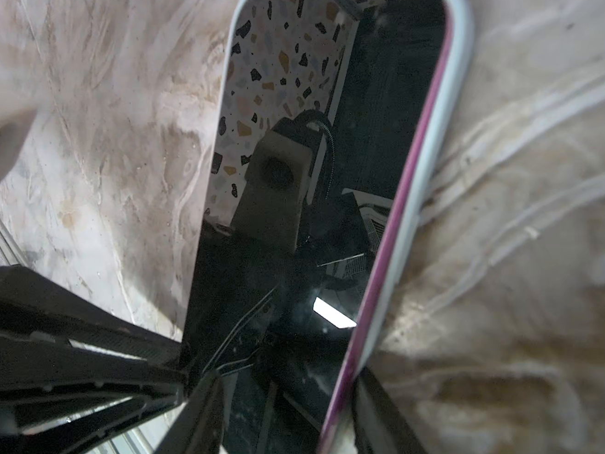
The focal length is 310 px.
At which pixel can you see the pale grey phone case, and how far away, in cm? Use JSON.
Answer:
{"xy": [449, 69], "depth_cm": 7.0}

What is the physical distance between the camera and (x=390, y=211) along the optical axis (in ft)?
0.27

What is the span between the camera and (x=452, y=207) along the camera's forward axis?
78mm

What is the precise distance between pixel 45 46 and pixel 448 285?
34.6 cm

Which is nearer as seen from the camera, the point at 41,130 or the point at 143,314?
the point at 143,314

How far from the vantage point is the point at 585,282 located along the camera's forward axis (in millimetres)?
65

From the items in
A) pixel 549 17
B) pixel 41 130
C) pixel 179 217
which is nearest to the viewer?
pixel 549 17

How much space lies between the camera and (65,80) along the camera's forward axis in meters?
0.23

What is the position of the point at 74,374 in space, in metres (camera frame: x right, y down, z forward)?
(-0.077, 0.046, 0.103)

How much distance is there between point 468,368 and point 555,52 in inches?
2.69

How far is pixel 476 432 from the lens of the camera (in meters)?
0.08

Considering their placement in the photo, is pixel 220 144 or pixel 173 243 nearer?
pixel 220 144

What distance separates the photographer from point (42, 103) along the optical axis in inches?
10.63

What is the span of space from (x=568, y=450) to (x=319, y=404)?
0.06 meters

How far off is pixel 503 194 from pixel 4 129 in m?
0.13

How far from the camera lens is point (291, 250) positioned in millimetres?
103

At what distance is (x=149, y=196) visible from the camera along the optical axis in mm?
168

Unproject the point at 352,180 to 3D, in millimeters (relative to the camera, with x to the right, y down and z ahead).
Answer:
(14, -13, 88)
